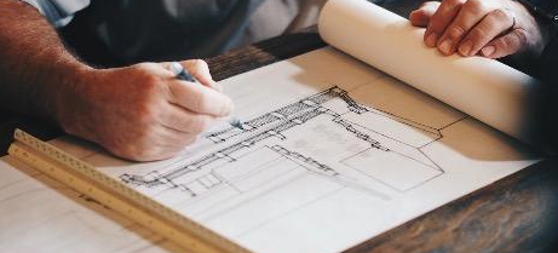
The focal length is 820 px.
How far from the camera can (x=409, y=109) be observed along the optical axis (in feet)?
3.50

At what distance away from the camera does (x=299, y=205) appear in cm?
87

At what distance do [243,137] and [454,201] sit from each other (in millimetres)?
274

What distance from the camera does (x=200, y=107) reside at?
0.95m

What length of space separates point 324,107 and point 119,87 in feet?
0.87

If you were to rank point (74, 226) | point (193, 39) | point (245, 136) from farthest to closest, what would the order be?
1. point (193, 39)
2. point (245, 136)
3. point (74, 226)

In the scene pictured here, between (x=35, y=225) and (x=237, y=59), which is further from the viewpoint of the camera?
(x=237, y=59)

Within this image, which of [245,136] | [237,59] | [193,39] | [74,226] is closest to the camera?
[74,226]

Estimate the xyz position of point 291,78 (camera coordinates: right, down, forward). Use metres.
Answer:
(0.02, -0.07, 1.14)

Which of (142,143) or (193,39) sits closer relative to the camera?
(142,143)

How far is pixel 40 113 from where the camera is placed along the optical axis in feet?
3.41

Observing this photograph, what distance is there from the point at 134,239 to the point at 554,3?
766mm

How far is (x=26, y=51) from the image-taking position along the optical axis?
113 cm

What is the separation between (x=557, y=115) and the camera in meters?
0.98

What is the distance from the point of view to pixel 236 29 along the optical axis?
1500mm

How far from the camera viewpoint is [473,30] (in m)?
1.10

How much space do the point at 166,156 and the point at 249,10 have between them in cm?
57

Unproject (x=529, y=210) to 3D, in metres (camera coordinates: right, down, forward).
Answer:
(0.26, 0.09, 0.85)

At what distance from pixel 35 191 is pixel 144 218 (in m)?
0.14

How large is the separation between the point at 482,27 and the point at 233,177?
42cm

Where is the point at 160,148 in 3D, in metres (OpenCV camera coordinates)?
(-0.14, 0.03, 0.96)

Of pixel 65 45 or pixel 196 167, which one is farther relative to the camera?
pixel 65 45

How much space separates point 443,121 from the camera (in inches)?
40.8
